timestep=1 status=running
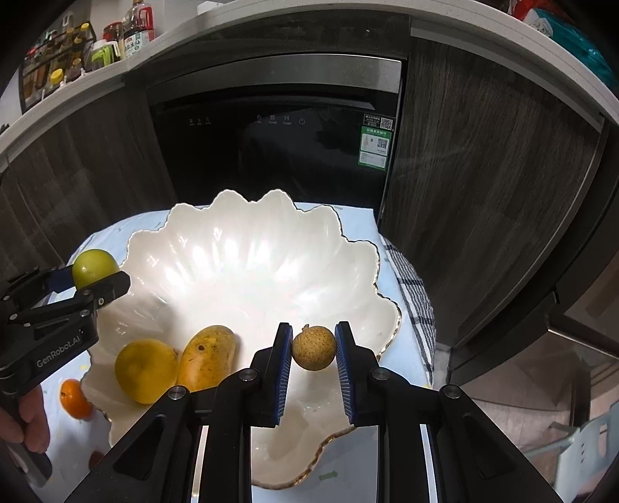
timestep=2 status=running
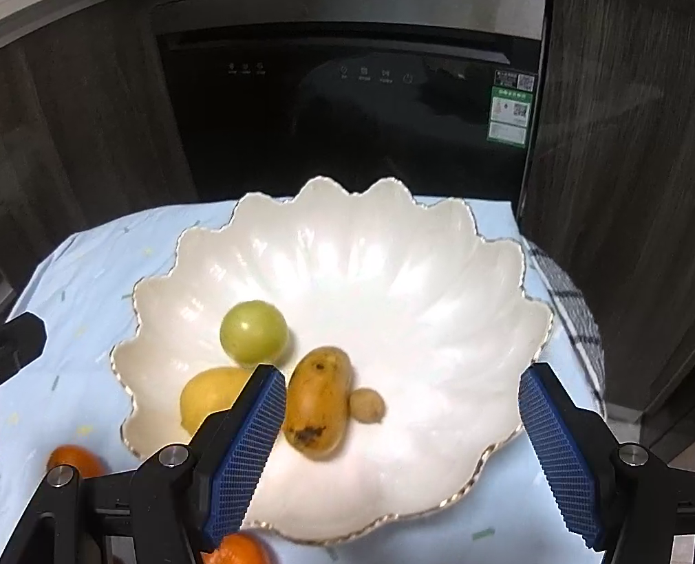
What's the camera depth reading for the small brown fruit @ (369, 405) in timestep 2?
In camera coordinates, the small brown fruit @ (369, 405) in timestep 2 has a depth of 10.1 inches.
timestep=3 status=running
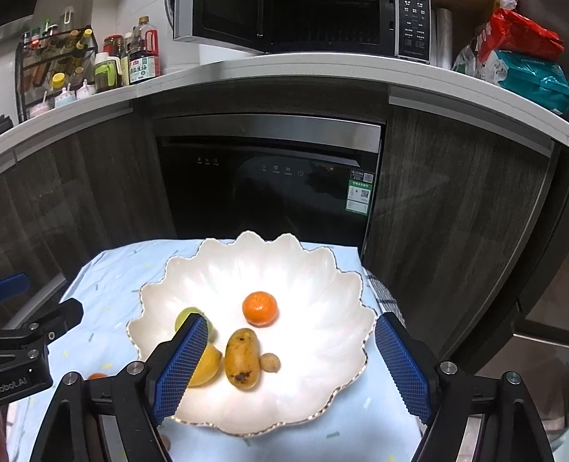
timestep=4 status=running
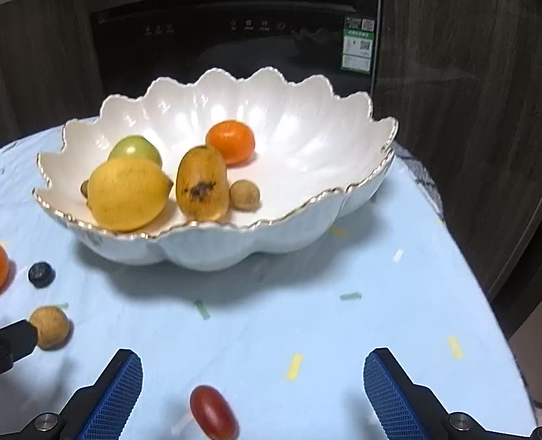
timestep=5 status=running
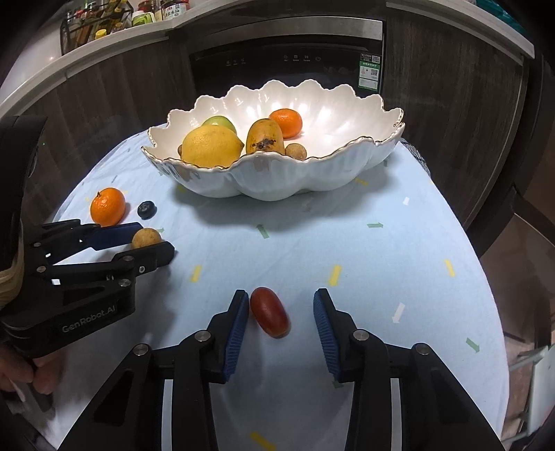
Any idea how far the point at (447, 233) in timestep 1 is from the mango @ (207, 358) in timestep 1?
The actual distance between the point at (447, 233) in timestep 1 and the mango @ (207, 358) in timestep 1 is close to 15.3 inches.
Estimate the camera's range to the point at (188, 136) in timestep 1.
The distance from the camera to the point at (188, 136) in timestep 1 is 17.1 inches.
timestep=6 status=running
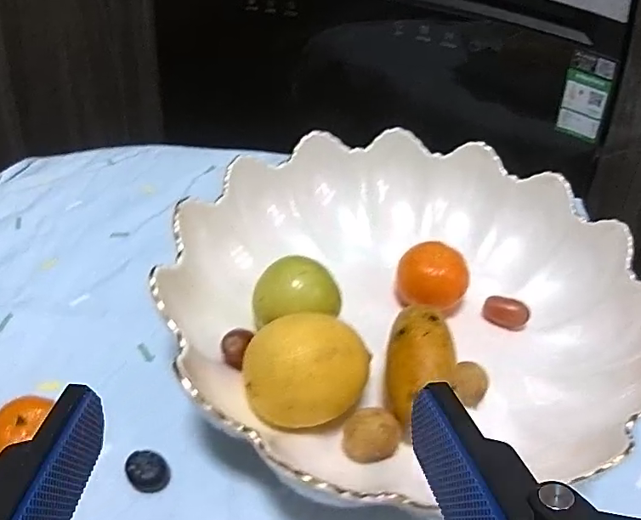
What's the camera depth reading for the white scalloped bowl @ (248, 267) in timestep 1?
The white scalloped bowl @ (248, 267) in timestep 1 is at a depth of 10.1 inches.
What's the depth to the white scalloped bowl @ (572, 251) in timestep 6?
The distance between the camera and the white scalloped bowl @ (572, 251) in timestep 6 comes out to 12.6 inches.
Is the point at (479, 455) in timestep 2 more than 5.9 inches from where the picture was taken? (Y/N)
Y
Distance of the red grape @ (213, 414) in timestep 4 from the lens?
The red grape @ (213, 414) in timestep 4 sits 5.2 inches from the camera.
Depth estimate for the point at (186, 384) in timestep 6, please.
The depth at the point at (186, 384) in timestep 6 is 7.6 inches.
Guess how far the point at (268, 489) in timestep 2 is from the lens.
The distance between the camera and the point at (268, 489) in timestep 2 comes out to 9.3 inches.
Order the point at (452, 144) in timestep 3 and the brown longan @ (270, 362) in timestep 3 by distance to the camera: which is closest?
Of the two, the point at (452, 144) in timestep 3 and the brown longan @ (270, 362) in timestep 3, the one nearest the camera is the brown longan @ (270, 362) in timestep 3.
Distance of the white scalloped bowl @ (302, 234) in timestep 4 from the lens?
The depth at the white scalloped bowl @ (302, 234) in timestep 4 is 6.9 inches.
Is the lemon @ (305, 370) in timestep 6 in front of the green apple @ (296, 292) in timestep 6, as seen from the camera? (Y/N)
Y
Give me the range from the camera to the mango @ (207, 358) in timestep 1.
The estimated depth of the mango @ (207, 358) in timestep 1 from the camera is 5.9 inches.
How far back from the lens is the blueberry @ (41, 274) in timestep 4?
The blueberry @ (41, 274) in timestep 4 is at a depth of 7.9 inches.
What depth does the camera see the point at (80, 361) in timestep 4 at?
Measured from the camera, the point at (80, 361) in timestep 4 is 6.3 inches away.
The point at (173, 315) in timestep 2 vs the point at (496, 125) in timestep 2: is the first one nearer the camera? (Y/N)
Y
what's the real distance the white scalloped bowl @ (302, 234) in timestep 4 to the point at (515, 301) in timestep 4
Going straight from the white scalloped bowl @ (302, 234) in timestep 4 to the point at (515, 301) in timestep 4 covers 21.1 inches.
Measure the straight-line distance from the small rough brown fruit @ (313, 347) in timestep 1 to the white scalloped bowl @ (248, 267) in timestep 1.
The direct distance between the small rough brown fruit @ (313, 347) in timestep 1 and the white scalloped bowl @ (248, 267) in timestep 1 works out to 6.7 inches.
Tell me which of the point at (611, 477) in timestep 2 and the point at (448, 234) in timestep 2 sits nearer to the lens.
Of the point at (611, 477) in timestep 2 and the point at (448, 234) in timestep 2, the lower depth value goes to the point at (611, 477) in timestep 2.
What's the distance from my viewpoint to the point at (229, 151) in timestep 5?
The picture puts the point at (229, 151) in timestep 5 at a depth of 7.3 inches.
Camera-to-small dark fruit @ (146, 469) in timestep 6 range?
The small dark fruit @ (146, 469) in timestep 6 appears at a camera distance of 8.7 inches.
